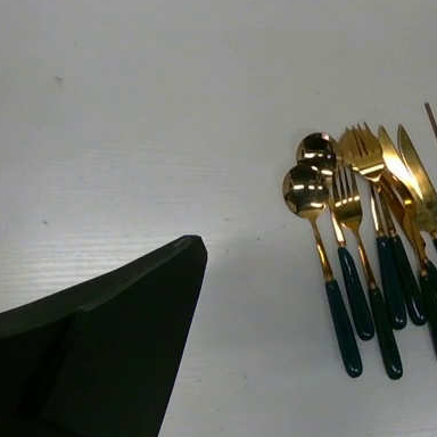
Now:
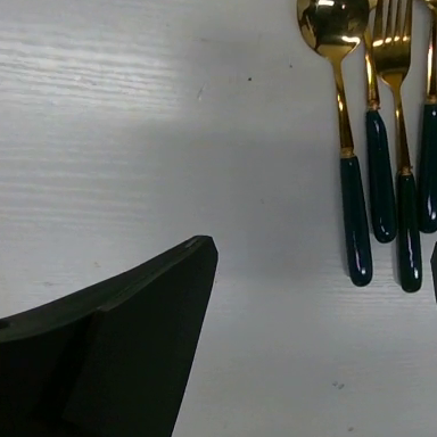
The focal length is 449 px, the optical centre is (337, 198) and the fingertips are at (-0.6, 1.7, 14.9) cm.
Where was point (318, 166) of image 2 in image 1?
[310, 289]
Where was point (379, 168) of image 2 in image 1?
[353, 286]
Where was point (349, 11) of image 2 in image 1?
[315, 189]
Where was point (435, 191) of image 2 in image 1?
[396, 297]
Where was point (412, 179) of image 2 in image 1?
[378, 290]
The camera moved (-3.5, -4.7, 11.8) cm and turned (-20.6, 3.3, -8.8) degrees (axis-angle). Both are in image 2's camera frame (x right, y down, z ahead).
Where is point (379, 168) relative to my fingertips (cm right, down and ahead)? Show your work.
Match in image 1: (353, 286)
Lens distortion: small
Without the rotation = (353, 286) rotated by (20.6, -3.3, 8.8) degrees = (326, 123)
Shift in x = 326 - 379 = -53 px
Pixels from centre = 326 - 337 = -11 px
Depth = (focal length · move right - pixels from centre · move ahead) / shift = (449 · (-3.5) - (-11) · 11.8) / (-53) = (-1571.5 - (-129.8)) / (-53) = -1441.7 / (-53) = 27.2 cm
Right of the camera = (x - centre x) · depth / focal length = (379 - 337) · 27.2 / 449 = 2.5 cm
Down from the camera = (y - centre y) · depth / focal length = (168 - 198) · 27.2 / 449 = -1.8 cm
Offset = (right, down, depth) - fingertips = (2.5, -1.8, 27.2) - (-0.6, 1.7, 14.9) = (3.1, -3.5, 12.3) cm
Would closing now pinch that exact spot? no
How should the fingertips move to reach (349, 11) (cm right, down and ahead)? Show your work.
Match in image 1: (315, 189)
Lens distortion: small
Without the rotation = (315, 189) rotated by (20.6, -3.3, 8.8) degrees = (301, 13)
Shift in x = 301 - 349 = -48 px
Pixels from centre = 301 - 337 = -36 px
Depth = (focal length · move right - pixels from centre · move ahead) / shift = (449 · (-3.5) - (-36) · 11.8) / (-48) = (-1571.5 - (-424.8)) / (-48) = -1146.7 / (-48) = 23.9 cm
Right of the camera = (x - centre x) · depth / focal length = (349 - 337) · 23.9 / 449 = 0.6 cm
Down from the camera = (y - centre y) · depth / focal length = (11 - 198) · 23.9 / 449 = -10.0 cm
Offset = (right, down, depth) - fingertips = (0.6, -10.0, 23.9) - (-0.6, 1.7, 14.9) = (1.2, -11.7, 9.0) cm
Would closing now pinch that exact spot? no
